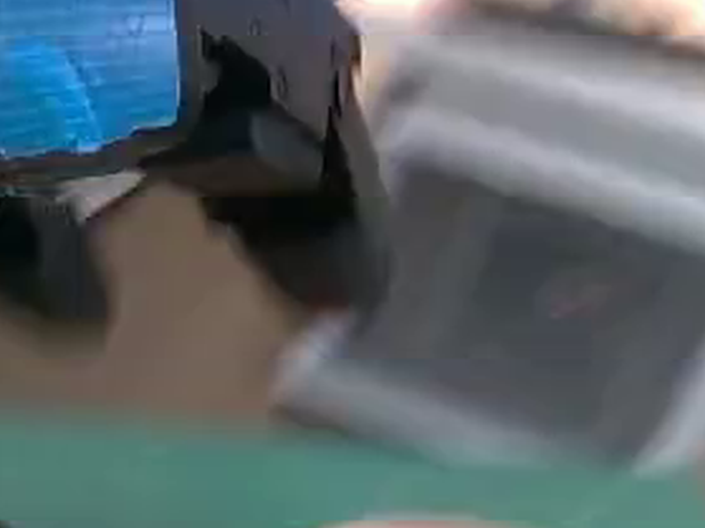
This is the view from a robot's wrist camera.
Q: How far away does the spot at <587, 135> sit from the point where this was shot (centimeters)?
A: ~104.9 centimeters
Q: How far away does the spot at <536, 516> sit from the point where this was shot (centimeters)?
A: ~51.0 centimeters
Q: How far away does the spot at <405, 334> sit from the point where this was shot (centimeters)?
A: ~140.3 centimeters
